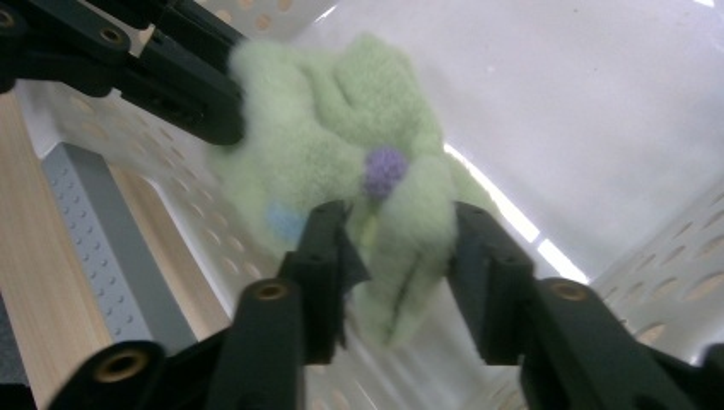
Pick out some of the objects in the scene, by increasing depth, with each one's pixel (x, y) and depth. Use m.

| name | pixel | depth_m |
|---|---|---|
| gray plastic brick | [134, 298] | 0.093 |
| white plastic basket | [595, 130] | 0.154 |

